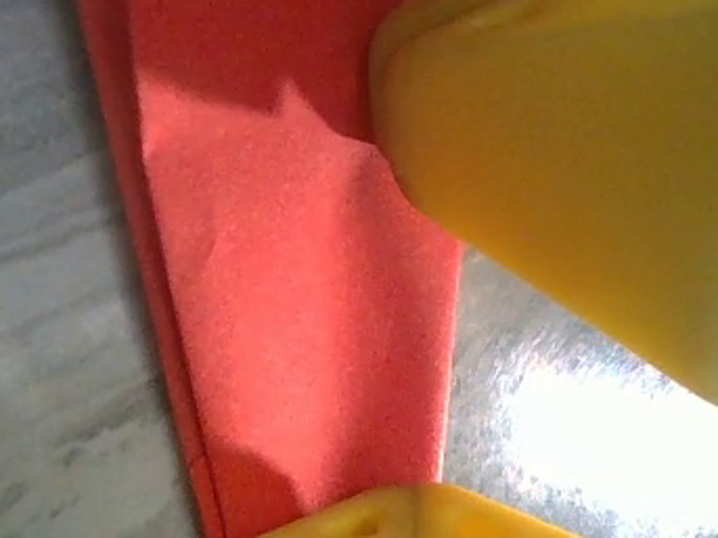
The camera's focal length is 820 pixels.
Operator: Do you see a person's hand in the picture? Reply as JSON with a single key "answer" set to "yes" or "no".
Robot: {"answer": "no"}
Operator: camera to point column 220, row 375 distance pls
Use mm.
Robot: 74
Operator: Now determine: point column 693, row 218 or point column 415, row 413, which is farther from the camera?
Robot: point column 415, row 413
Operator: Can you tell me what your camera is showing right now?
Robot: A folded red strip that looks like paper or cloth lies on a grey streaked surface, with yellow gripper-like parts at the right and bottom and a bright glare at the lower right.
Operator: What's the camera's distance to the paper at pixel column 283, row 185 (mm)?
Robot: 75
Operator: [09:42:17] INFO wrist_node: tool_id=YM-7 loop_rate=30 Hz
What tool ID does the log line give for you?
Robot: The log line gives the tool ID as YM-7.
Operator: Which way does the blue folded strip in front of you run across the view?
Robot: The folded strip is red rather than blue, and it runs from the top of the view to the bottom.
